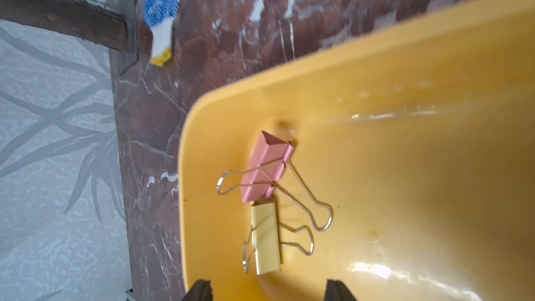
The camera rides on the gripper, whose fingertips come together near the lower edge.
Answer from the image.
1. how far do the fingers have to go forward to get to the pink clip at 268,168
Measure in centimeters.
8.7
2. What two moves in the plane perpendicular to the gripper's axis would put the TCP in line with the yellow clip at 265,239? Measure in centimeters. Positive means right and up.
[-0.3, -5.0]
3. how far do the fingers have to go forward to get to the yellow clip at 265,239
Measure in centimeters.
7.4
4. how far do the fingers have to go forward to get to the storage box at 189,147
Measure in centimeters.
9.5
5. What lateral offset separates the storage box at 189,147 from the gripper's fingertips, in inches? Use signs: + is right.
-2.3
